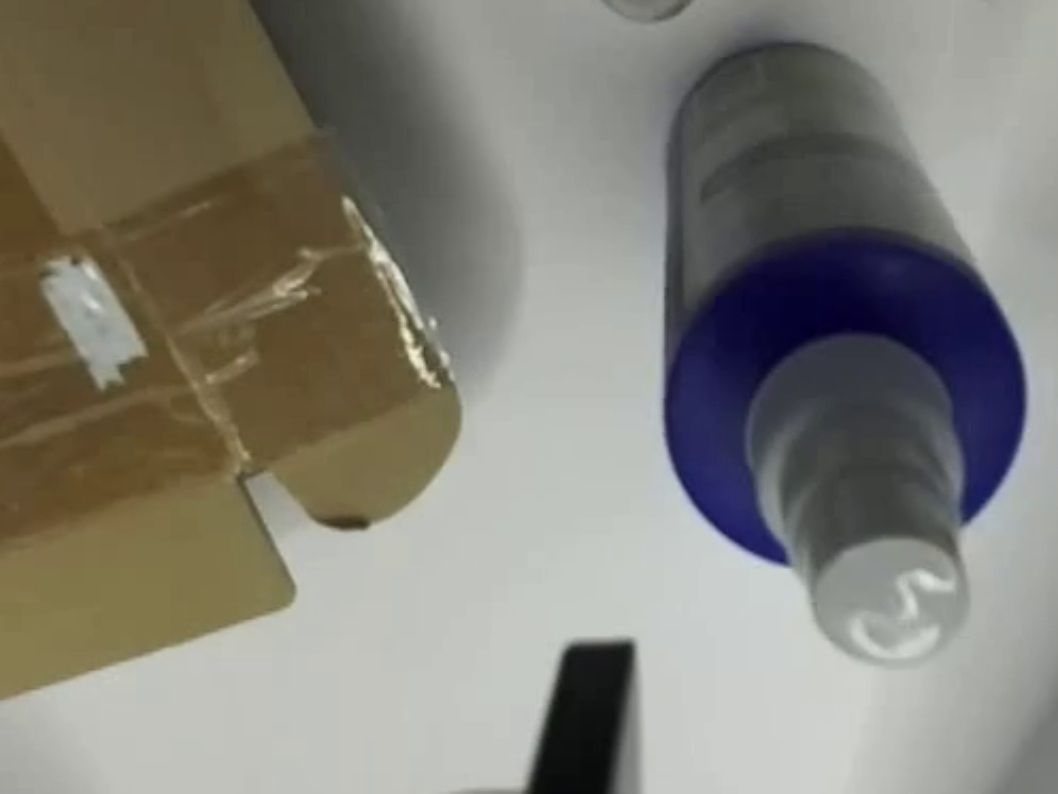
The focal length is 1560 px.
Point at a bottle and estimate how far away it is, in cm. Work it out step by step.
Location: (839, 339)
Edge pixels: (669, 354), (1018, 354)
Apparent size = 1018 - 669 = 349 px
Actual size ≈ 4.7 cm
Distance from the camera = focal length × actual size / apparent size = 1560 × 4.7 / 349 = 21.0 cm
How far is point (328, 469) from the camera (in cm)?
31.0
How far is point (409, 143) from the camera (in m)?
0.33
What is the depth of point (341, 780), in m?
0.40
